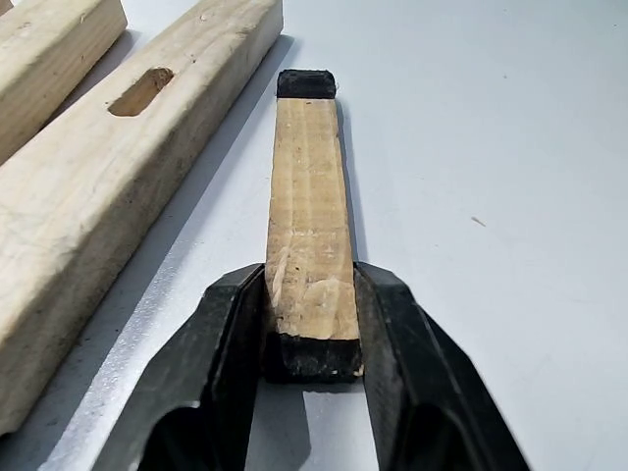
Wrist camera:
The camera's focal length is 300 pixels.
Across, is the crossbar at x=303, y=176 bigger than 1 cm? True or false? true
